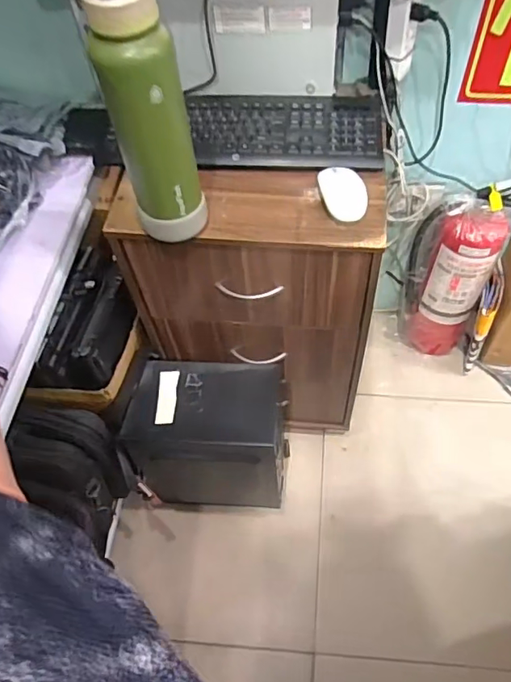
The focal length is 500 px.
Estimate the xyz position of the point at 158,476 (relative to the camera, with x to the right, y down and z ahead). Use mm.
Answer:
(-217, 308, 1121)

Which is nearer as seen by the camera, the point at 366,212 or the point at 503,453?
the point at 366,212

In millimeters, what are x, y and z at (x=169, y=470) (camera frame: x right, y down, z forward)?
(-193, 294, 1123)

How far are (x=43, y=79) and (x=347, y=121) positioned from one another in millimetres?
582

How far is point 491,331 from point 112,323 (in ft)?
2.907

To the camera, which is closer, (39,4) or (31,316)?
(31,316)

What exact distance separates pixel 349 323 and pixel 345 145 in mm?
277

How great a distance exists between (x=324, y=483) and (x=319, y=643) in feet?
1.112

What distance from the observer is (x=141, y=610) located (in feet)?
0.888

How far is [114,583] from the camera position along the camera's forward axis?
27.7cm

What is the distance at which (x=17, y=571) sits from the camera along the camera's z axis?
23.1 centimetres

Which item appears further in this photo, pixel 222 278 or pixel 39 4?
pixel 39 4

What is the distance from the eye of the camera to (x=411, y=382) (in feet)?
4.413

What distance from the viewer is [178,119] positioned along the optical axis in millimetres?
618

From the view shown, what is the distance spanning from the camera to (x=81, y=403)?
89.4 cm

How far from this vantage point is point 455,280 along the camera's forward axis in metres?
1.115

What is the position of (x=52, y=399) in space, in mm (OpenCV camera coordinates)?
(-346, 104, 877)

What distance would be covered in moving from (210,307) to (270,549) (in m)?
0.552

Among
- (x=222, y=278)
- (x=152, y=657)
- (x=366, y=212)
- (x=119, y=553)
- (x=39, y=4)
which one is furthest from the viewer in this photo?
(x=119, y=553)

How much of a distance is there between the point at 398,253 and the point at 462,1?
51.6 centimetres

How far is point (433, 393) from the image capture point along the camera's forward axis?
1.326 metres

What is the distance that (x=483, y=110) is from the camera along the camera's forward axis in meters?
0.961

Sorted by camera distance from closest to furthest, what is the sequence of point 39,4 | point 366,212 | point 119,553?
1. point 366,212
2. point 39,4
3. point 119,553
